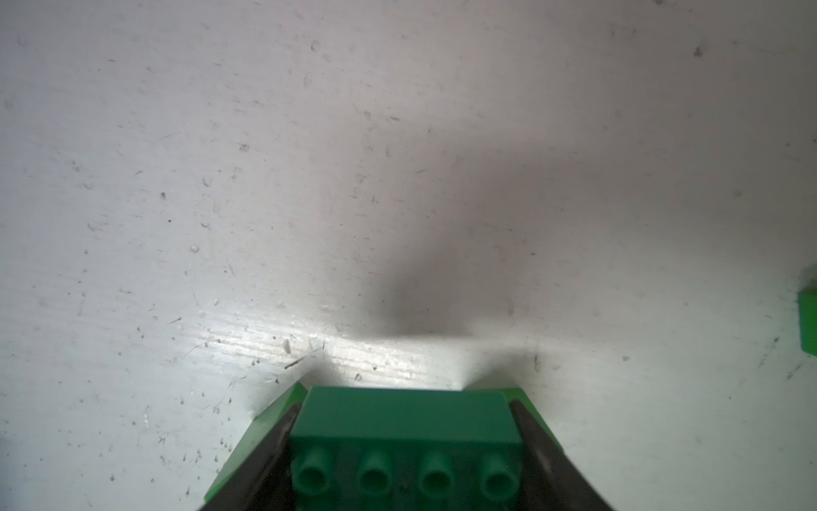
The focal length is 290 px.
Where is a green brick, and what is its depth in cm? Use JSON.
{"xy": [387, 449], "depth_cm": 7.1}
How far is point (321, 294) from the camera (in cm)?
13.4
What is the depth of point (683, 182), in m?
0.136
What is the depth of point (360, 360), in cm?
14.1
